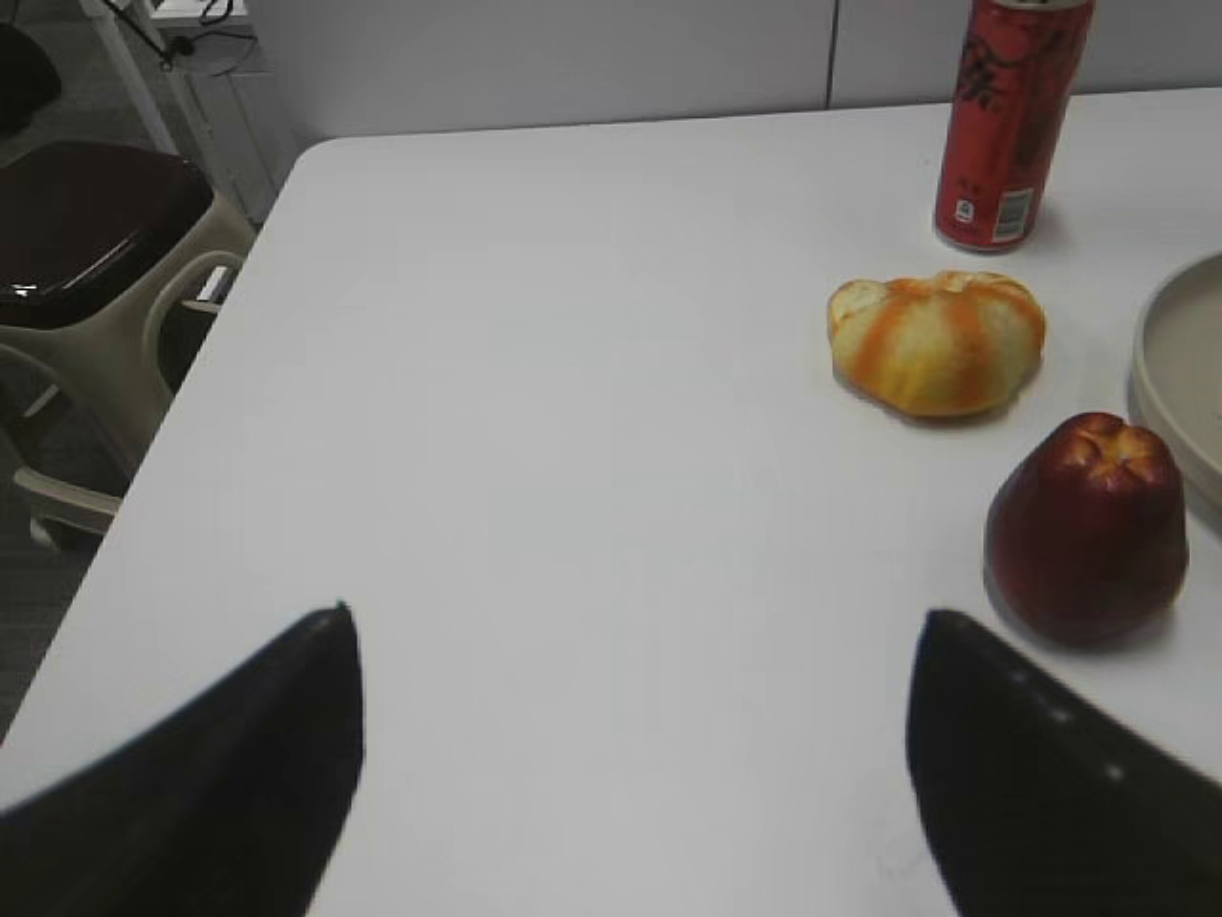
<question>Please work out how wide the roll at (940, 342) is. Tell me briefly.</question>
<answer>Maybe 9.8cm.</answer>
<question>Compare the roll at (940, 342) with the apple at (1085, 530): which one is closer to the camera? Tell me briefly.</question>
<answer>the apple</answer>
